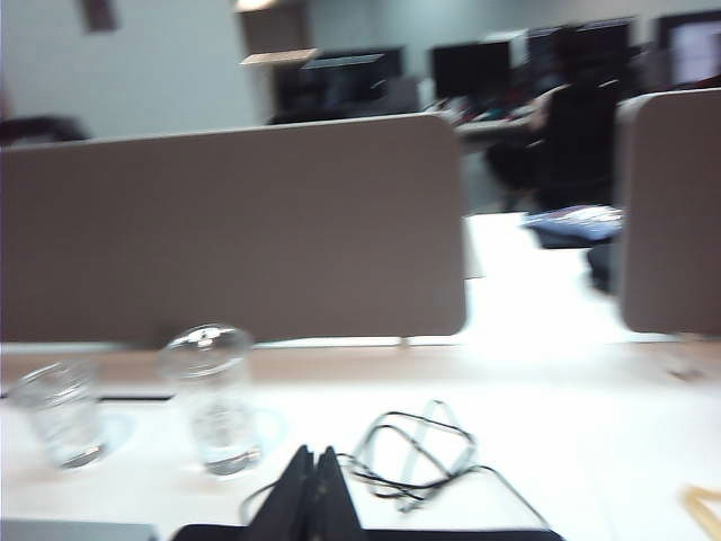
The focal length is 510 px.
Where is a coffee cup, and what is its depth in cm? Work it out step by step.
Pixel: (62, 411)
Edges: (43, 368), (90, 462)
Span in the image = sqrt((90 - 43)^2 + (462 - 368)^2) = 105 px
Real span ≈ 12.3 cm
Depth = focal length * real span / span in the image = 510 * 12.3 / 105 = 59.7 cm
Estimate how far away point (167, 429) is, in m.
0.65
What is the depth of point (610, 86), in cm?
284.2
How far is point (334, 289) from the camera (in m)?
0.75
